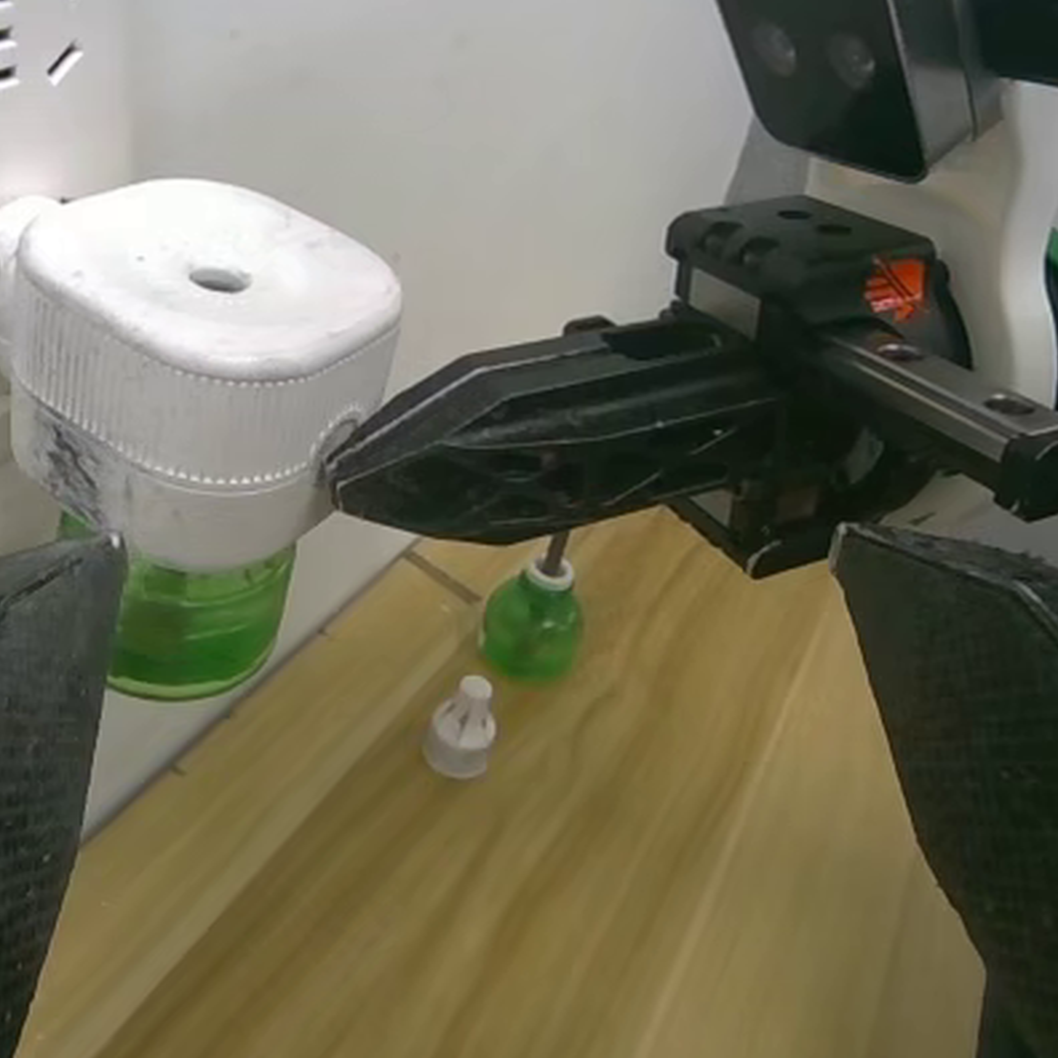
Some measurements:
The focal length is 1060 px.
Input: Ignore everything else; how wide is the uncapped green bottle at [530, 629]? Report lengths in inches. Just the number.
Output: 1.6
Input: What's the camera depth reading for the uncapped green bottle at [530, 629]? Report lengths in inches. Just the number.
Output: 17.0
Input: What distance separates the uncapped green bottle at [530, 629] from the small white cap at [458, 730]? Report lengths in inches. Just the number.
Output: 2.3
